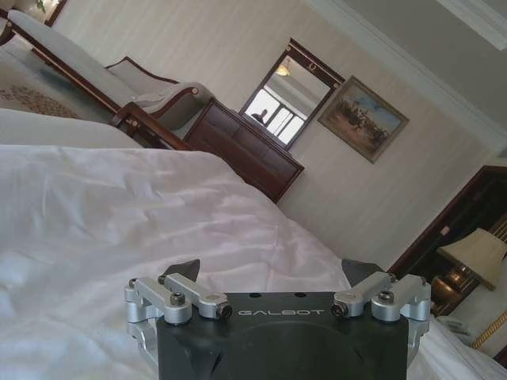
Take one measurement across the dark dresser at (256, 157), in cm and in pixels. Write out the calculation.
Real span ≈ 112.6 cm
Edges: (198, 118), (292, 181)
Span in pixels = sqrt((292 - 198)^2 + (181 - 118)^2) = 113 px
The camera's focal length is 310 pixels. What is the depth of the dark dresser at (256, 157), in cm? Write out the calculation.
Distance from the camera = focal length * real span / span in pixels = 310 * 112.6 / 113 = 308.9 cm
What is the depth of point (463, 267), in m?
2.273
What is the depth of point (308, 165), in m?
3.550
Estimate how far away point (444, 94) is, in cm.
333.9
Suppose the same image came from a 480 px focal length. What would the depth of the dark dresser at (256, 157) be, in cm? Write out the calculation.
Distance from the camera = focal length * real span / span in pixels = 480 * 112.6 / 113 = 478.3 cm
